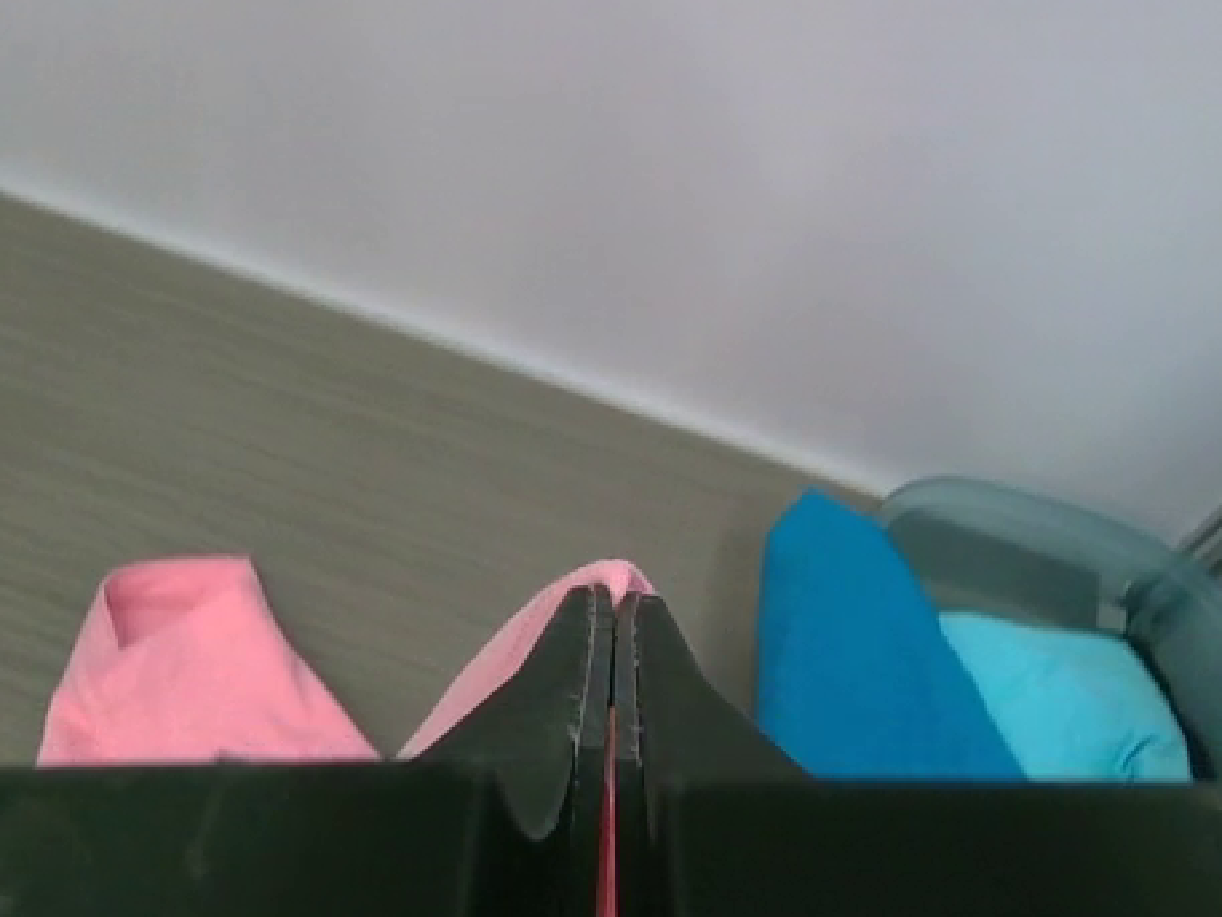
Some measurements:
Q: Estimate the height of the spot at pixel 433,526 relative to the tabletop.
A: approx. 0.0 cm
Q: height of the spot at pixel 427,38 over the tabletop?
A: approx. 22.3 cm
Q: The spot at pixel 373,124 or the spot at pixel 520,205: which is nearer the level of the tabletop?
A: the spot at pixel 520,205
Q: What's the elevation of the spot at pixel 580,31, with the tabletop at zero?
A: approx. 25.6 cm
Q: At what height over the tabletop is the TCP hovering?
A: approx. 44.1 cm
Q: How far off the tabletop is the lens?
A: approx. 57.2 cm
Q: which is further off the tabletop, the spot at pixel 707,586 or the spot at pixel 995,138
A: the spot at pixel 995,138
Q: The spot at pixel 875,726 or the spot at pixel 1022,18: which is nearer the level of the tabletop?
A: the spot at pixel 875,726
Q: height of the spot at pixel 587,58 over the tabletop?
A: approx. 24.2 cm
